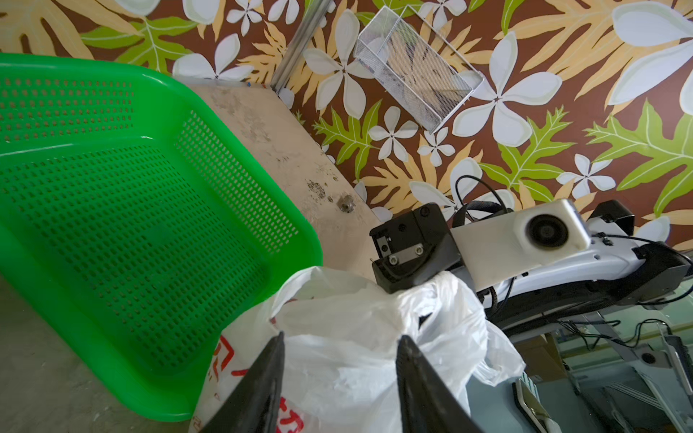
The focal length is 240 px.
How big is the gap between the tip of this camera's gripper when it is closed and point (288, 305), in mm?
47

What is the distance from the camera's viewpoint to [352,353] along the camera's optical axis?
0.365 feet

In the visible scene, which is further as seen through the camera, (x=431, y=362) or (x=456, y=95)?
(x=456, y=95)

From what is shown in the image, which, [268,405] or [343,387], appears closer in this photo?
[268,405]

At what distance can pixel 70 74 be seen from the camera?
27.6cm

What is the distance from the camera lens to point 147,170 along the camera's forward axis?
0.360m

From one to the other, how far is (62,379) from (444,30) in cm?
83.1

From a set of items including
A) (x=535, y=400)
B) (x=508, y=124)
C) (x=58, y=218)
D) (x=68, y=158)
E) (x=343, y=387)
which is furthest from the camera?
(x=535, y=400)

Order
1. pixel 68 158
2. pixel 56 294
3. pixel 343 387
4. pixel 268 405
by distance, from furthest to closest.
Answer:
pixel 68 158, pixel 56 294, pixel 343 387, pixel 268 405

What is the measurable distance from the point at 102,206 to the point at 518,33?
0.809m

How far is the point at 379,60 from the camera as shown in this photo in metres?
0.543

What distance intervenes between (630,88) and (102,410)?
935 mm

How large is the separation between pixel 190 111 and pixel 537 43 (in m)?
0.702

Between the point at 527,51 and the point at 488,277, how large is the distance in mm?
591

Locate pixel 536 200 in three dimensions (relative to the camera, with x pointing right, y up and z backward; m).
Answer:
(0.494, 0.030, -0.621)

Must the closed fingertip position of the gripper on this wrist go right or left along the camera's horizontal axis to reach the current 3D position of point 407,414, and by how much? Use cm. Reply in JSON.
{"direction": "right", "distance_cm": 2.1}

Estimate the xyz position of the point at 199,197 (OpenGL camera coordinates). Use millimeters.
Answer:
(-236, 23, -397)

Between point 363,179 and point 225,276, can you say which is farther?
point 363,179

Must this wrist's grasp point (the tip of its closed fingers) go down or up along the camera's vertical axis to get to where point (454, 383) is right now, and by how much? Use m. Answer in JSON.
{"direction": "down", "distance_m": 0.029}

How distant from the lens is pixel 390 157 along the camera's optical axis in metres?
0.750

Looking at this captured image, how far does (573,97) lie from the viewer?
1.733ft

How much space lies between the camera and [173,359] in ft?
0.891

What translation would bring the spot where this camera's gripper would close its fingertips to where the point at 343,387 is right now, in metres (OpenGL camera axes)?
(0.000, -0.025, -0.017)

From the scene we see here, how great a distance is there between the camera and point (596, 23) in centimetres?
47.9

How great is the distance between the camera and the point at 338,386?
0.368ft

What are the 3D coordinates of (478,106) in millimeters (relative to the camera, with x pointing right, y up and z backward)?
(337, 249, -609)

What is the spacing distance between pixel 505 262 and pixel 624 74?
0.613 metres
